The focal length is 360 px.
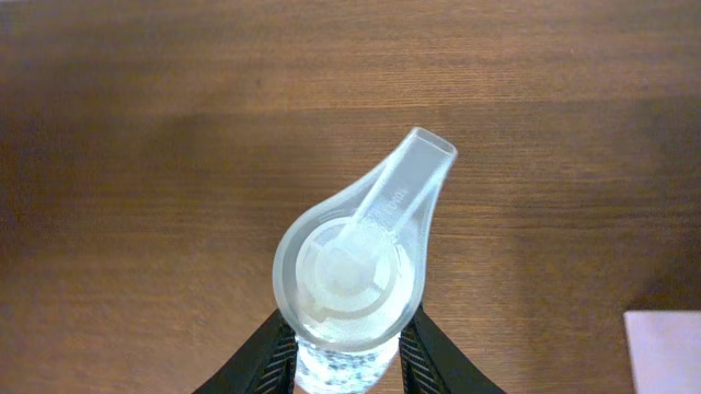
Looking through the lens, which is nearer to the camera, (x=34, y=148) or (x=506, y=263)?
(x=506, y=263)

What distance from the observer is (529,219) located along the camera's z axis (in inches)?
9.61

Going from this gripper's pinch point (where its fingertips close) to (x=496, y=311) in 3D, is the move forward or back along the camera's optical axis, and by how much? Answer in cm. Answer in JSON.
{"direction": "forward", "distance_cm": 13.3}

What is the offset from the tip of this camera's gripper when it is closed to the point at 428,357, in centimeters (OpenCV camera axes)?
(1.6, -0.4, -2.9)

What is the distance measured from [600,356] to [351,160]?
20.5 centimetres

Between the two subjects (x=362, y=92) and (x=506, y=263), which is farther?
(x=362, y=92)

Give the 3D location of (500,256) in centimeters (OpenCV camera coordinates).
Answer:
(10.0, 4.0, 23.9)

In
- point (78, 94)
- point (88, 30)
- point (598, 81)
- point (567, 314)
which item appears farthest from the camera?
point (88, 30)

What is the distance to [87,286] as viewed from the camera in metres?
0.26

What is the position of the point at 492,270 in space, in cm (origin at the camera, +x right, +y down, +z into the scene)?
(9.4, 4.9, 23.6)

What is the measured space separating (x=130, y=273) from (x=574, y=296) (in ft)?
1.02

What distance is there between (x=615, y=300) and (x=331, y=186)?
0.660 ft

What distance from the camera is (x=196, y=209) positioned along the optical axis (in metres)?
0.27

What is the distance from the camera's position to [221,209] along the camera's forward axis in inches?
10.71

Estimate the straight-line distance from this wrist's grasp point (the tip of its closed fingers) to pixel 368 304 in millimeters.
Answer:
20

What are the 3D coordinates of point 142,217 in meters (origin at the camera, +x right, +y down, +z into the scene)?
(-0.163, 0.015, 0.277)

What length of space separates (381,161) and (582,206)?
14.3 cm

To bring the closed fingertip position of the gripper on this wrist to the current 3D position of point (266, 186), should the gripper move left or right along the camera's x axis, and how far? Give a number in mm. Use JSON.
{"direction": "left", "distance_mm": 64}

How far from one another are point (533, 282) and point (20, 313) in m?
0.37

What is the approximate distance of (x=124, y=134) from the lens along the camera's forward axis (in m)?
0.30

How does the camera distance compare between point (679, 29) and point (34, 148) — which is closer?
point (679, 29)

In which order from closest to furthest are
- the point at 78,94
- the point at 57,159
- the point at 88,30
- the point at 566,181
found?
1. the point at 566,181
2. the point at 57,159
3. the point at 78,94
4. the point at 88,30

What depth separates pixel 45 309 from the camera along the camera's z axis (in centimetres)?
26.2

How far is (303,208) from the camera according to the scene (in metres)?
0.27

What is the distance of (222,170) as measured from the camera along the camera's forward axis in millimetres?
283

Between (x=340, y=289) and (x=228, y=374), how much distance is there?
0.03 m

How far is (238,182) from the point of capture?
27.8cm
